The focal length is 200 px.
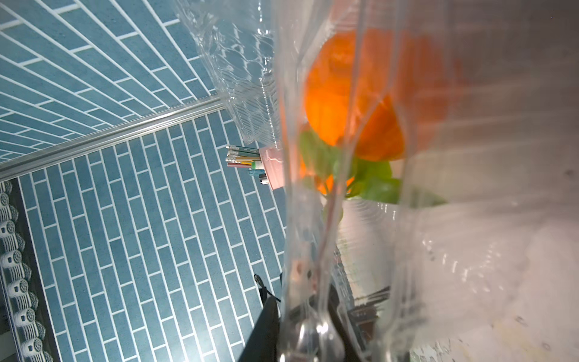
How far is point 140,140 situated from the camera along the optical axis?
61.7 cm

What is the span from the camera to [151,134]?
0.619m

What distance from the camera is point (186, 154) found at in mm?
620

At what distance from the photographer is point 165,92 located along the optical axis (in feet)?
1.724

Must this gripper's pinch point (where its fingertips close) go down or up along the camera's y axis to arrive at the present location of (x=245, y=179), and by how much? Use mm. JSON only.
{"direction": "up", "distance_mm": 73}

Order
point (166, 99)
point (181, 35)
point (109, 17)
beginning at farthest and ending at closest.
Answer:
point (166, 99) → point (181, 35) → point (109, 17)

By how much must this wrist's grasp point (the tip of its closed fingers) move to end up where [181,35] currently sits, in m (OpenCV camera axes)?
(-0.212, -0.324, 0.297)

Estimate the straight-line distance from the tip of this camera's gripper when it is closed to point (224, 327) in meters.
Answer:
0.634

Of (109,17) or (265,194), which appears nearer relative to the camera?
(109,17)

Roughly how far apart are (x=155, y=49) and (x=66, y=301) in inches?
27.57

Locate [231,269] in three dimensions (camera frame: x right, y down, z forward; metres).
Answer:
(-0.181, 0.230, 0.607)

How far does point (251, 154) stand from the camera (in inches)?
16.54

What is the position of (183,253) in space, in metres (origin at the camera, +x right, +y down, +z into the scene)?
(-0.321, 0.183, 0.604)

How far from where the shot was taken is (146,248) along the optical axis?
601 mm

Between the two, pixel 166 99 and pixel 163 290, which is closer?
pixel 166 99

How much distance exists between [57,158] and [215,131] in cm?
45.3

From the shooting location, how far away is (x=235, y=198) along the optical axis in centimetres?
61.9

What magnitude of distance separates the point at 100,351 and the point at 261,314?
2.726ft

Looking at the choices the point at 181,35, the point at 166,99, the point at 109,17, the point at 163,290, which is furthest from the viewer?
the point at 163,290

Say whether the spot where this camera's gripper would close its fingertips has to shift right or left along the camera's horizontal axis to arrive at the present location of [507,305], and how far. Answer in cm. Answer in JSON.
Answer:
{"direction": "right", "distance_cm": 11.7}

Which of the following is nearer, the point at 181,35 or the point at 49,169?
the point at 181,35

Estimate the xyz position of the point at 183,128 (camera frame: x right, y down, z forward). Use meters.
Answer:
(-0.332, -0.167, 0.623)

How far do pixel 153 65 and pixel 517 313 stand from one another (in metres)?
0.606

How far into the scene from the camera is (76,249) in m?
0.594

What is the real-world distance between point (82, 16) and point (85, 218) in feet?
1.720

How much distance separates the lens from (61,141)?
0.568 m

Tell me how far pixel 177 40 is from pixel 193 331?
692 millimetres
